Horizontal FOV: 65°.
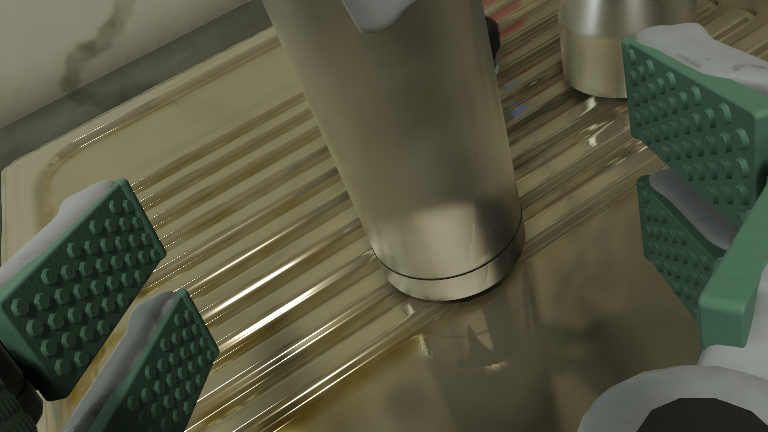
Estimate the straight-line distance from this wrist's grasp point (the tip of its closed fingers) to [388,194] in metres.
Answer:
0.082

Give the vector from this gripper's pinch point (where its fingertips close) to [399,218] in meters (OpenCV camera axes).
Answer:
(0.004, -0.001, 0.089)

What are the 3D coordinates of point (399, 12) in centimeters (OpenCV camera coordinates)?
(0.3, -4.5, 13.2)

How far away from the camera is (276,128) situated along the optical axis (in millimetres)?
395

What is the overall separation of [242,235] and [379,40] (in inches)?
7.40

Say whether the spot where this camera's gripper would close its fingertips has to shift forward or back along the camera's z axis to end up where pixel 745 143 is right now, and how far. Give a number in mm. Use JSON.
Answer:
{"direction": "back", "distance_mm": 52}

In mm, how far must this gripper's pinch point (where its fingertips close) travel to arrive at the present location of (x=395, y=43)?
65

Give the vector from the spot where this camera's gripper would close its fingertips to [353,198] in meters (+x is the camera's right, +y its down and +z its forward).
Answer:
(-0.013, -0.009, 0.101)

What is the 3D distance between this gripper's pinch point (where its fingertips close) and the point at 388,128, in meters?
0.067

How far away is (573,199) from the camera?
0.272 meters

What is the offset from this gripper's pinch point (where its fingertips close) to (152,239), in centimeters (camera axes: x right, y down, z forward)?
(-5.3, 0.3, 0.4)

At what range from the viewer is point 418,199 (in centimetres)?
21.0

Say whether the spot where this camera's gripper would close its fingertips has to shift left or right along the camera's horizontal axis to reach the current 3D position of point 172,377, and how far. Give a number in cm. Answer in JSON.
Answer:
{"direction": "left", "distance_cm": 4.7}

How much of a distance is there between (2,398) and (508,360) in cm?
18.0

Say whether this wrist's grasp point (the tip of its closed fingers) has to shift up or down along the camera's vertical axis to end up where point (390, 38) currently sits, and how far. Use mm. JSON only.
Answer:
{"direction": "up", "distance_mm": 52}

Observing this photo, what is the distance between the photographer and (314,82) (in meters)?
0.187

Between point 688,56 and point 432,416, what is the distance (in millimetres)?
164

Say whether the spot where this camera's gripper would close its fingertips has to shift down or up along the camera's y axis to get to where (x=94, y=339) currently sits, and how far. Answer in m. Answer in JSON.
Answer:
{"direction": "down", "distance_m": 0.020}

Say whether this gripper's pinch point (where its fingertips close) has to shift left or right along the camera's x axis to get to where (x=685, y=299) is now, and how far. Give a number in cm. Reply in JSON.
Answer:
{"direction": "right", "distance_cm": 5.7}

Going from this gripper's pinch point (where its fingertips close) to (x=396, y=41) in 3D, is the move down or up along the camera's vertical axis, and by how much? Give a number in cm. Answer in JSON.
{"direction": "up", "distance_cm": 5.1}
